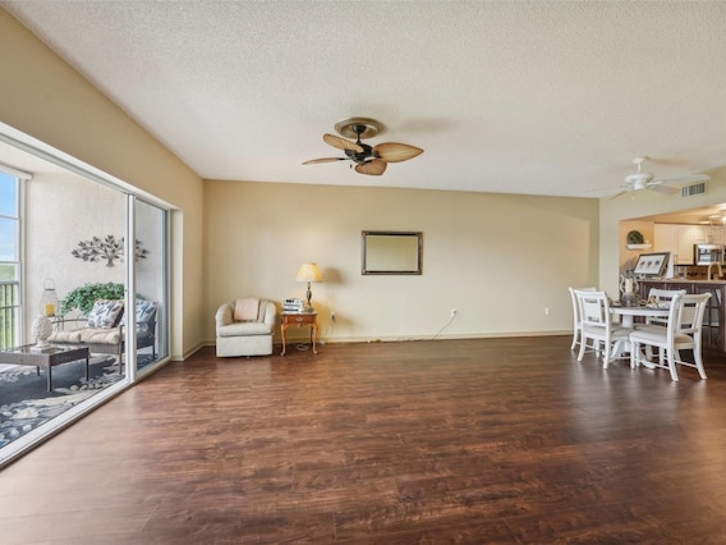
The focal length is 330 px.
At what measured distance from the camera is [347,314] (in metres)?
5.63

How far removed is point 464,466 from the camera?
202 cm

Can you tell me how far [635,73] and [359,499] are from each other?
3308 millimetres

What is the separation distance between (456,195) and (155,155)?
15.0ft

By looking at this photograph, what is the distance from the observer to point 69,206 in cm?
423

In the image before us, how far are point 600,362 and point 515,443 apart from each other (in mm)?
2920

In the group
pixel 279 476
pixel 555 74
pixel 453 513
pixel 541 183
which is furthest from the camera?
pixel 541 183

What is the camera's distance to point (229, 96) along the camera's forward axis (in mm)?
2740

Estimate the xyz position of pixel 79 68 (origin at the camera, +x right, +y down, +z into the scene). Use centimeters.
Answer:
(-199, -144, 239)

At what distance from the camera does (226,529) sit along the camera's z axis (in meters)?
1.54

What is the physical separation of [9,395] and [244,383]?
1987 millimetres

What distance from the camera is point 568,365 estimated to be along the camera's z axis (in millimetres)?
4209

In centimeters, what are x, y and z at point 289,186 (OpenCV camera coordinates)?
(-120, -142, 552)

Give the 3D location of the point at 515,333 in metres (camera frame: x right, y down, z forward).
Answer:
(2.83, 1.12, 6.11)

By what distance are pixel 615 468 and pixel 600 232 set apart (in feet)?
18.7

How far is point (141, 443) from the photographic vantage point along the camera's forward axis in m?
2.32

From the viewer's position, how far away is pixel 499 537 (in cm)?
147

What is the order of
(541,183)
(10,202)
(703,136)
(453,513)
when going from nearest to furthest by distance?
(453,513), (703,136), (10,202), (541,183)

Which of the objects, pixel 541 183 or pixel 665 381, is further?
pixel 541 183

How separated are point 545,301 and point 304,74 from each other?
18.8ft

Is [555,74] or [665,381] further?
[665,381]

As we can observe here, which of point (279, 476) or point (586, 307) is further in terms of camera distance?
point (586, 307)

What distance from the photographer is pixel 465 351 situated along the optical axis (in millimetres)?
4996
